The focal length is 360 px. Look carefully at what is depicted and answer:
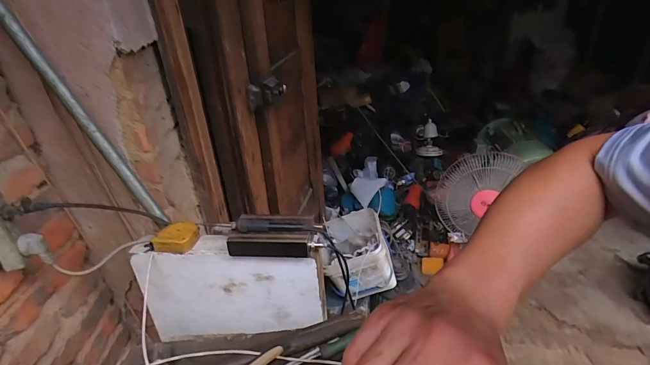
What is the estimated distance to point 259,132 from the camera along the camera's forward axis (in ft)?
3.311

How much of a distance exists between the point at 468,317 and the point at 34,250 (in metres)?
0.647

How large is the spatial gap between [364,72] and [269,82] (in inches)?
73.93

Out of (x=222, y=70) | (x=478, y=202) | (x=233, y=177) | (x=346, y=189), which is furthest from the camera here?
(x=346, y=189)

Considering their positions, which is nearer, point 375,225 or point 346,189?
point 375,225

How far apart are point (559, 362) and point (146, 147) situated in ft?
5.056

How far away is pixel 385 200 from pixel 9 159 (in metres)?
1.516

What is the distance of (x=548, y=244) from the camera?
307 millimetres

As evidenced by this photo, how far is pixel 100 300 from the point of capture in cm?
83.2

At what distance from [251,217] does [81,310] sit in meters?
0.444

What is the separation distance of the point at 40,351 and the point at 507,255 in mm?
801

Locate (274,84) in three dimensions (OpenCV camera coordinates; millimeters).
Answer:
(-132, -255, 945)

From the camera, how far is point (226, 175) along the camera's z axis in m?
1.021

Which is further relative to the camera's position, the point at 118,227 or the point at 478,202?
the point at 478,202

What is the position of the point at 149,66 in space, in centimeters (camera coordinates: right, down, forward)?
(-37.4, -24.6, 76.9)

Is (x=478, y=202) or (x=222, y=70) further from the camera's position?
(x=478, y=202)

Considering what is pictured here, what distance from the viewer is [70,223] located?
29.69 inches

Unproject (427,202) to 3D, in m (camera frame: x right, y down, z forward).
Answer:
(0.563, 0.111, 1.993)

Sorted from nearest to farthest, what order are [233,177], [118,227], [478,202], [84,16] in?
[84,16] < [118,227] < [233,177] < [478,202]

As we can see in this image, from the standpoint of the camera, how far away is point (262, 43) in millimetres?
1079

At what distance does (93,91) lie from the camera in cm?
65.5

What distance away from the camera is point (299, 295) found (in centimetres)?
68.5

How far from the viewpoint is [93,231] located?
0.804 m
